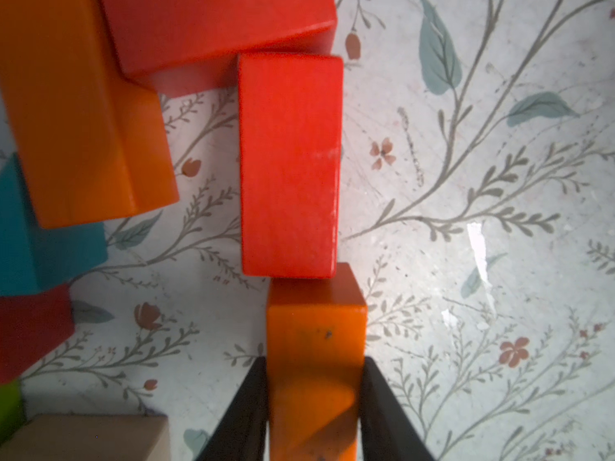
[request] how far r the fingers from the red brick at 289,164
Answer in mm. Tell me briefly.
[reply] 66 mm away.
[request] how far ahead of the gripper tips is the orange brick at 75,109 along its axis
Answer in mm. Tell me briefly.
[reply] 16 mm in the pointing direction.
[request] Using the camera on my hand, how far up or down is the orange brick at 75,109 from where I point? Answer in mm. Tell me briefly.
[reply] Roughly 78 mm up.
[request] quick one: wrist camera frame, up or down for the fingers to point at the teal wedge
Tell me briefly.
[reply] Nudge it up.
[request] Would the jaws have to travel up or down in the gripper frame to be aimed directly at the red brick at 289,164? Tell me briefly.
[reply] Move the gripper up.
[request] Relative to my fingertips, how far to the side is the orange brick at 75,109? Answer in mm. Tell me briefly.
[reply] Estimate: 64 mm to the left.
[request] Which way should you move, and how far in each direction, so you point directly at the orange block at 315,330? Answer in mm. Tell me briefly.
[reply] 1 mm to the right and 24 mm up.
